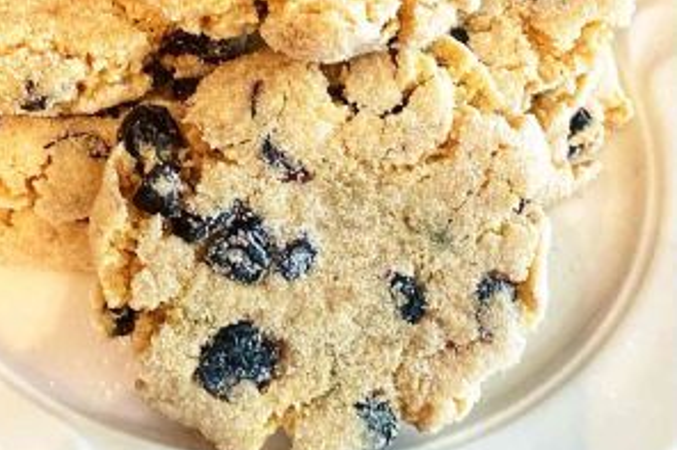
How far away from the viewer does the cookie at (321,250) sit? about 35.4 centimeters
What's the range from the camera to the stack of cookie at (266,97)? about 35.7 centimeters
